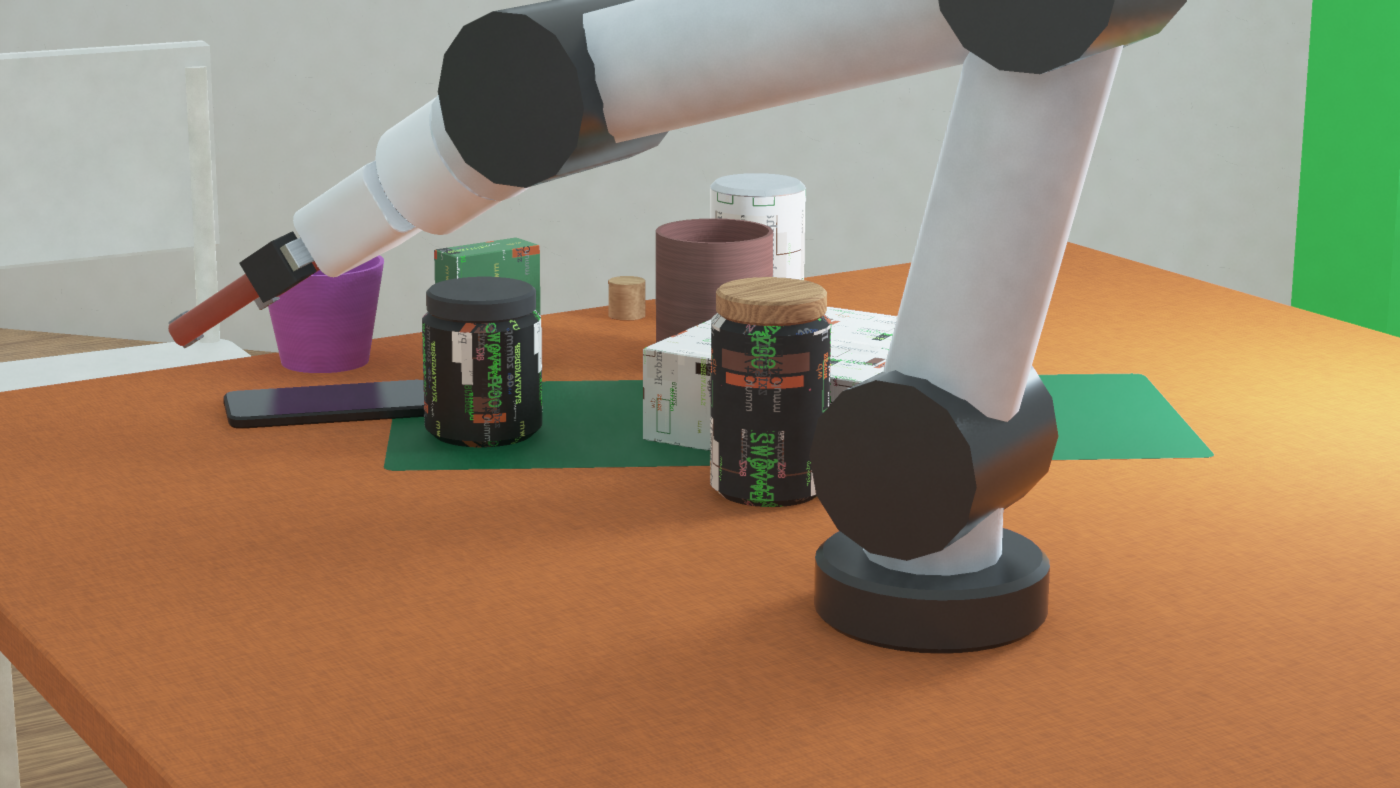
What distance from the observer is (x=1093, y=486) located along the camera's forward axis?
158.1 cm

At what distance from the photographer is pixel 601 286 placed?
476.9cm

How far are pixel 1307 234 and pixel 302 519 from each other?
69.47 inches

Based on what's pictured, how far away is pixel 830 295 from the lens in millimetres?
2063

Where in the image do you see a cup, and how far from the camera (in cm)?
(328, 320), 181.1 cm

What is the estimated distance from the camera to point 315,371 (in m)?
1.828

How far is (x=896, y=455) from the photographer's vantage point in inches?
50.97

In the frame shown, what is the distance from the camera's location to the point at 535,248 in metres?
1.815

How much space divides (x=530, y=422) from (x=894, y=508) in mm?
419

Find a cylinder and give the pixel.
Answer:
(626, 298)

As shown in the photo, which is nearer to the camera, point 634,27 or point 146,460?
point 634,27

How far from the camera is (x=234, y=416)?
1.692 m

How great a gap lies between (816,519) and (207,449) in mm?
416

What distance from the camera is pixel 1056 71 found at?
122.2cm

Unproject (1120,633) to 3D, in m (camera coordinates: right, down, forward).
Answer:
(0.224, 0.127, 1.339)

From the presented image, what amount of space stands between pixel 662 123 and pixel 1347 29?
5.635 ft

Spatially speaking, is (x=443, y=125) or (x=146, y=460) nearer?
(x=443, y=125)

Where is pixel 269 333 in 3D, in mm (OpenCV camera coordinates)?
(-855, -120, 5004)

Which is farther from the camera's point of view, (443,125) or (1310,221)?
(1310,221)
